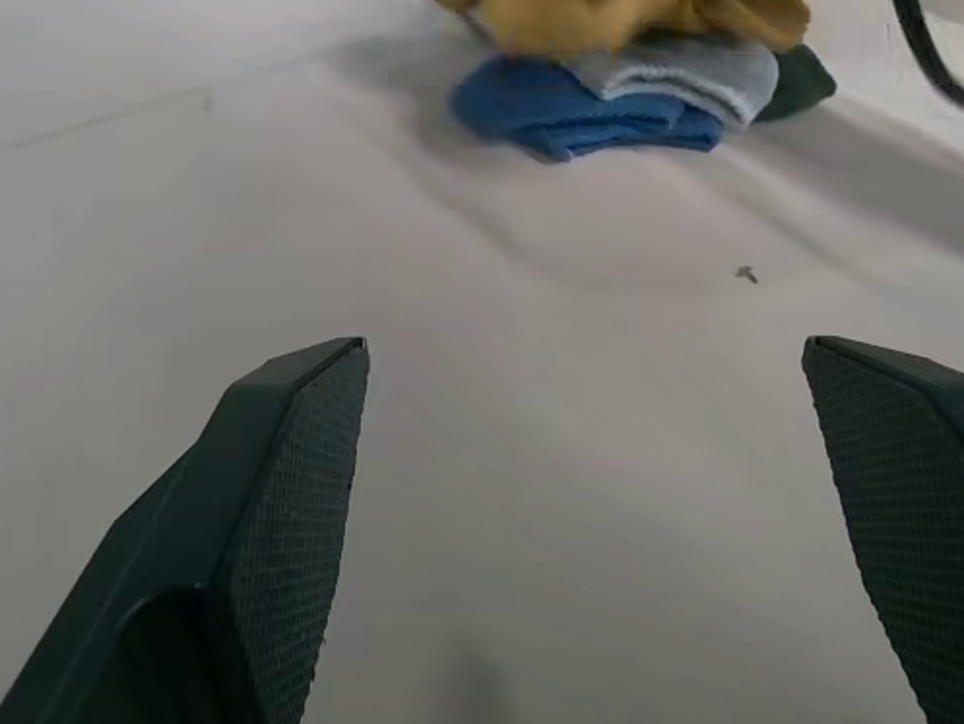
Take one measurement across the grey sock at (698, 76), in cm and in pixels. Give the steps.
True size ≈ 7.4 cm
Opposite edges: (591, 55), (773, 92)
Size in pixels = √((773 - 591)² + (92 - 55)²) = 186 px
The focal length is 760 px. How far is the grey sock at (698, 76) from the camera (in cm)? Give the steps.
Depth = focal length × true size / size in pixels = 760 × 7.4 / 186 = 30.2 cm
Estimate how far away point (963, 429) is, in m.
0.07
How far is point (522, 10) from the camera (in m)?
0.27
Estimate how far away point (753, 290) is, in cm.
24.9
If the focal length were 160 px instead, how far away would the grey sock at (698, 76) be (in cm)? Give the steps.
Depth = focal length × true size / size in pixels = 160 × 7.4 / 186 = 6.4 cm
